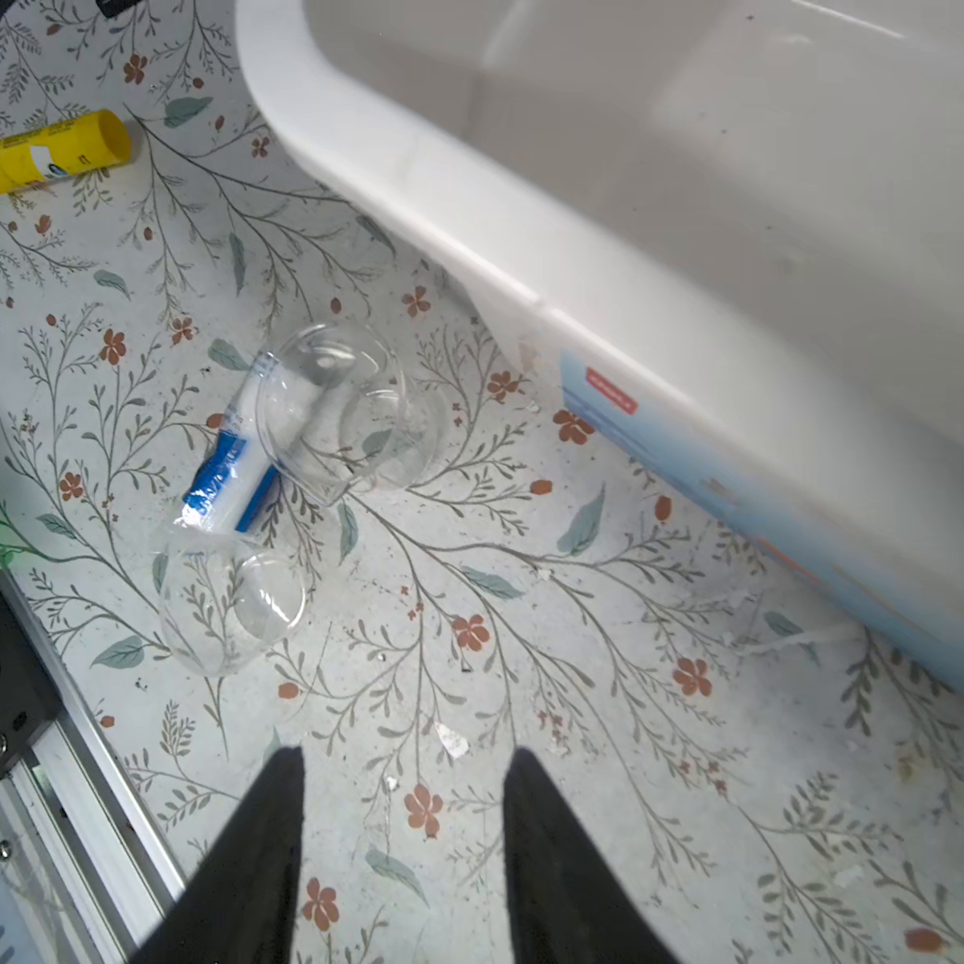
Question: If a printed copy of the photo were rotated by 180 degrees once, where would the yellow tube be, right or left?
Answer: right

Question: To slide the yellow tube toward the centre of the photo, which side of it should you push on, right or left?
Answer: left

